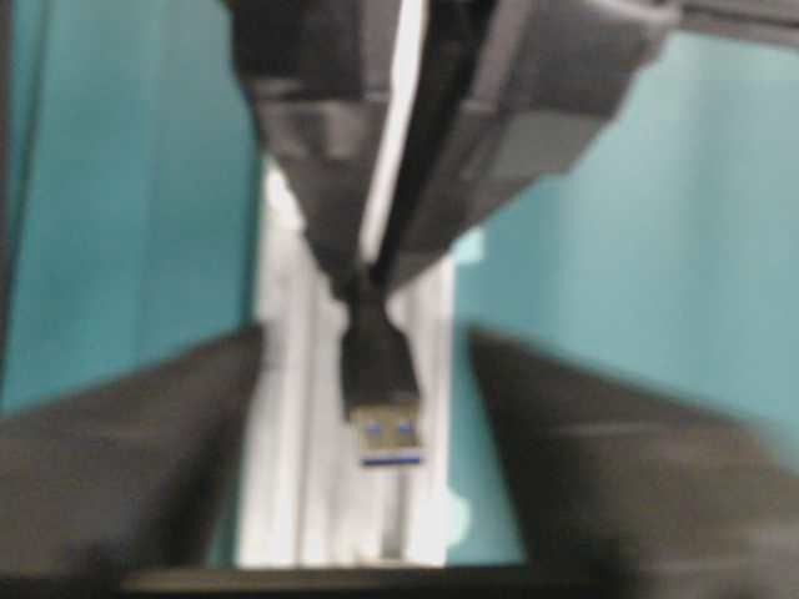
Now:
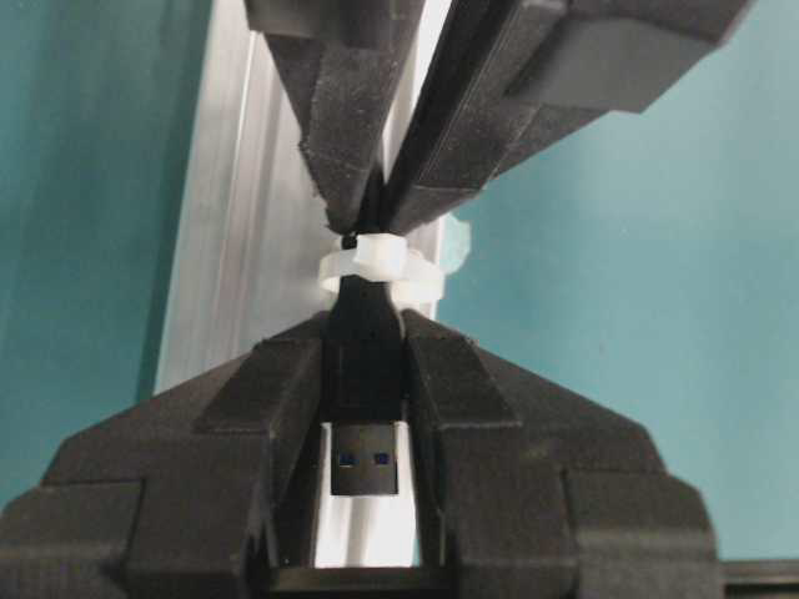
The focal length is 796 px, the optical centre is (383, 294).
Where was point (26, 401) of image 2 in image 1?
out of view
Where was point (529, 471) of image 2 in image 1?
on the gripper
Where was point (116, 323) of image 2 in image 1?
out of view
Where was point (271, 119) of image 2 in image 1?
[303, 449]
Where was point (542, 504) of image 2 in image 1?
on the gripper
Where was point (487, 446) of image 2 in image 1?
on the gripper
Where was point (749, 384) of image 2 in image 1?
out of view
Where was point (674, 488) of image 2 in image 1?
on the gripper
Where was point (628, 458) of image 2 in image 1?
on the gripper
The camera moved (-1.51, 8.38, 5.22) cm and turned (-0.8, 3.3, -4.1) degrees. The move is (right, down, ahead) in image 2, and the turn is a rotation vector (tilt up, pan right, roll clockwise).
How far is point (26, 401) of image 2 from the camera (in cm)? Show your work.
Same point in image 1: out of view, so can't triangulate
Estimated depth ~ 19.3 cm
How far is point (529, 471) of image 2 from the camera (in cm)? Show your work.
Same point in image 1: it moves with the camera, so can't triangulate
Estimated depth ~ 8.1 cm
